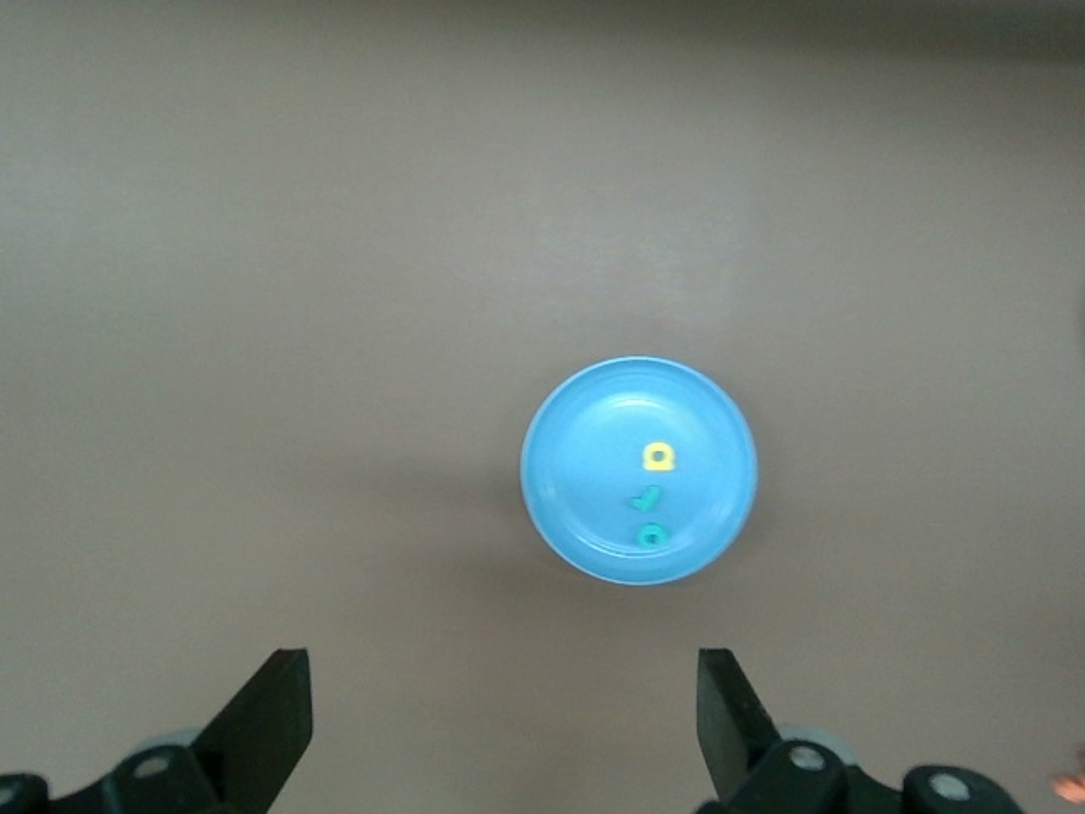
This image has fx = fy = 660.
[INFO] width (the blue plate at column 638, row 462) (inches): 7.9
